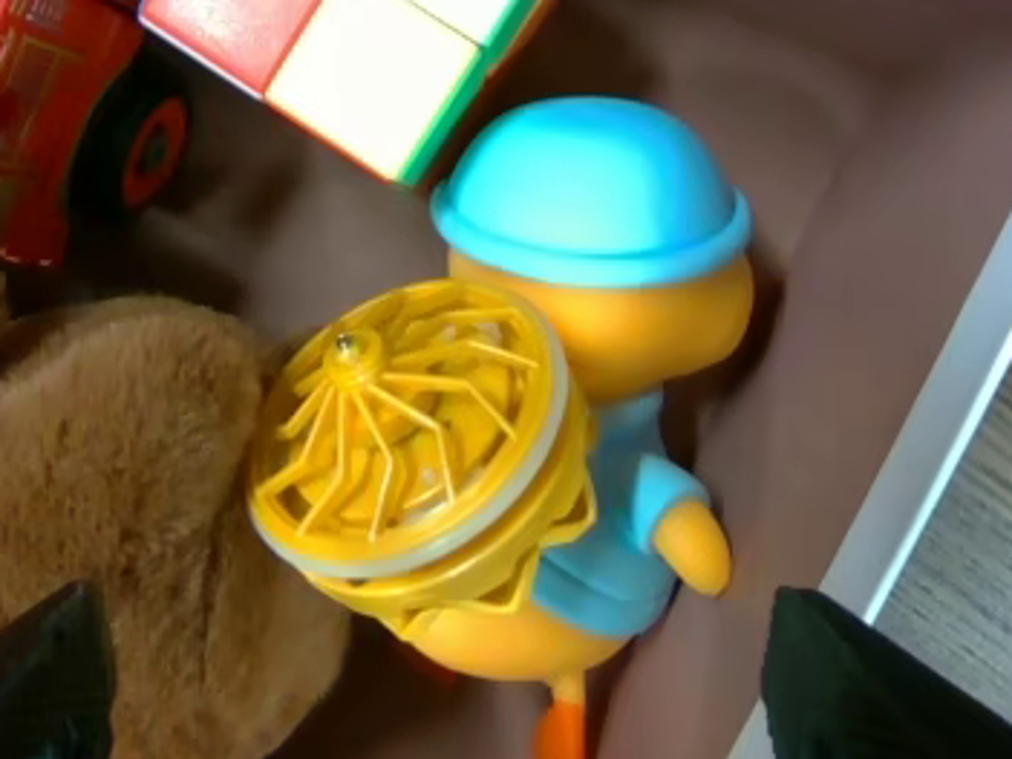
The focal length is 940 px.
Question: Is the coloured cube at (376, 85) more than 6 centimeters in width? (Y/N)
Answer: N.

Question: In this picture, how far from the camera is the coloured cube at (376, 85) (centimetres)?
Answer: 14.6 centimeters.

